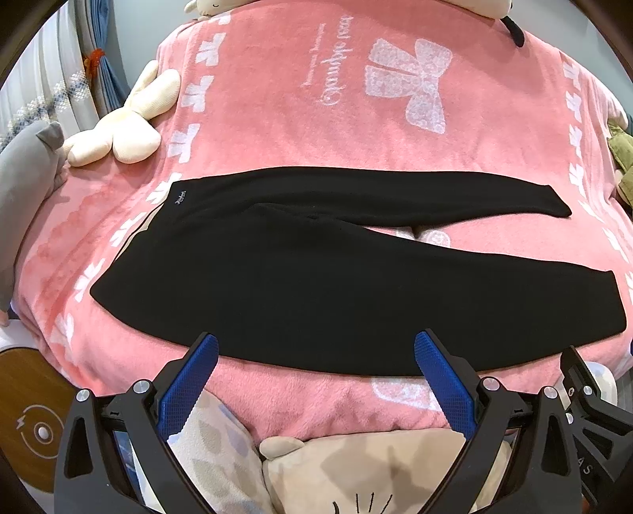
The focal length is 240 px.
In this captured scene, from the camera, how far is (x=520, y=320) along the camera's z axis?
19.6cm

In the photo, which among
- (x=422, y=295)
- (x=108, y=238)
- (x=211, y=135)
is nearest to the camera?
(x=422, y=295)

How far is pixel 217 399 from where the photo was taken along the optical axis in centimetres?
19.8

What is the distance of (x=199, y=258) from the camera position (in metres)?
0.28

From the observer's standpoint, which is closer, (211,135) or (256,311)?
(256,311)

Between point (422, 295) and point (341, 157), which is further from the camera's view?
point (341, 157)

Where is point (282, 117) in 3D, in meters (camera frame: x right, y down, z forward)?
(-0.083, -0.360, 0.510)

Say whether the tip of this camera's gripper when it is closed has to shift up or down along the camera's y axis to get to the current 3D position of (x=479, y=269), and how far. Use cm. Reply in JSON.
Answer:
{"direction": "up", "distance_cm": 3.1}

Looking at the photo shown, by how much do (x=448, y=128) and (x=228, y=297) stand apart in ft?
1.95

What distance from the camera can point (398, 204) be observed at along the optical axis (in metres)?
0.36

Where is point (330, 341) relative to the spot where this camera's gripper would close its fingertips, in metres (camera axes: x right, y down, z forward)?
(0.013, 0.032, 0.084)

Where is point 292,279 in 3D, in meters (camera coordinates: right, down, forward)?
(-0.026, 0.013, 0.260)

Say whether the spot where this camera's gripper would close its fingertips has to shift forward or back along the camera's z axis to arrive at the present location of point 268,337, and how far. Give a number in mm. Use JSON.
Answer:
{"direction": "forward", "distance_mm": 91}

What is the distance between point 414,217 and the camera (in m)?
0.35

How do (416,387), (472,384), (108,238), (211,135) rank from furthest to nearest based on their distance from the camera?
(211,135) → (108,238) → (416,387) → (472,384)

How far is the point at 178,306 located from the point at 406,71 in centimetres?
68.5

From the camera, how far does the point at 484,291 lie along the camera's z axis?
22.8 cm

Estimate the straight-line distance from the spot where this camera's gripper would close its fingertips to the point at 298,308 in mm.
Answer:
108

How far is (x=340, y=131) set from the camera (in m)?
0.51

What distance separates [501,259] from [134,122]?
901mm

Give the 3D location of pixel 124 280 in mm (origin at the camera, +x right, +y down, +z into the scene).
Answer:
(-274, 19, 270)

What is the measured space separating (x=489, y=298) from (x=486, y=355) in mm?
69

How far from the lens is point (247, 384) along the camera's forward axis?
0.663 ft

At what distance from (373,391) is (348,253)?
0.15 metres

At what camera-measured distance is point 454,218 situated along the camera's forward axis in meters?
0.34

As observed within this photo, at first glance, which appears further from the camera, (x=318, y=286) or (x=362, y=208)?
(x=362, y=208)

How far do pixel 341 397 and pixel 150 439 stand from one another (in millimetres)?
178
